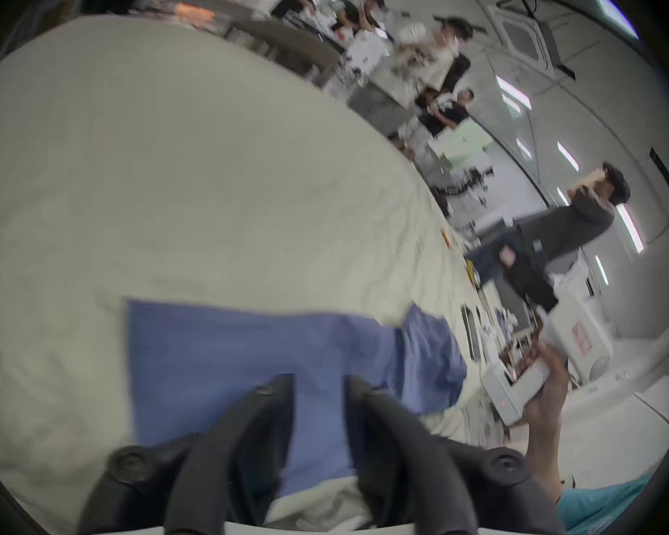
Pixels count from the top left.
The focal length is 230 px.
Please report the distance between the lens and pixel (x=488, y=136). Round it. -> Roughly 390 cm
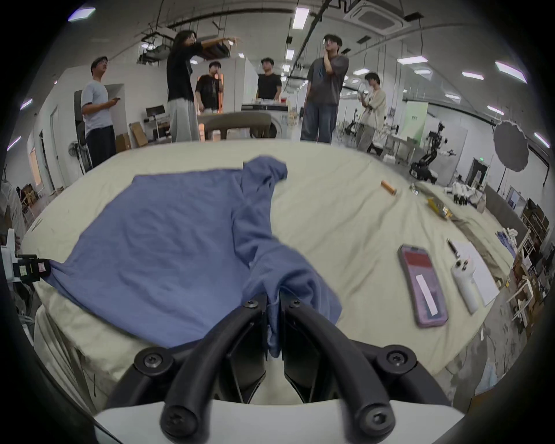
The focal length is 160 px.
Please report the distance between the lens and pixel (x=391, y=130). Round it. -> Roughly 369 cm
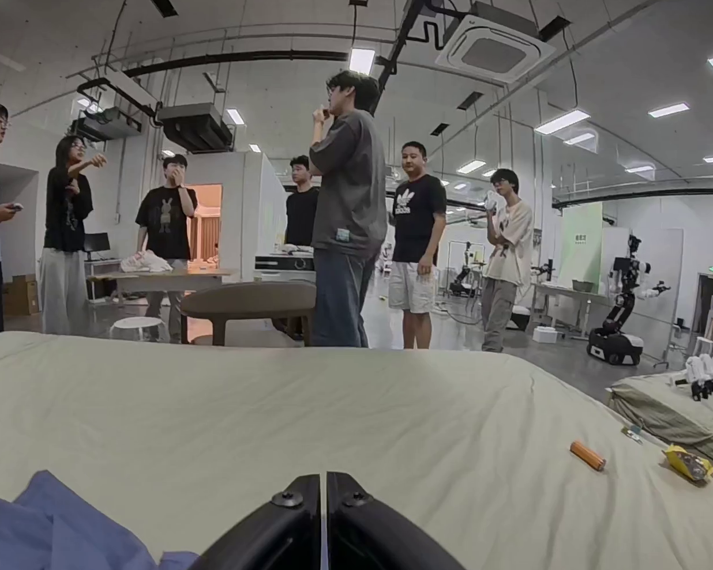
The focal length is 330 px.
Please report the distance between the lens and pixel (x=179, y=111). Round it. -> Roughly 489 cm
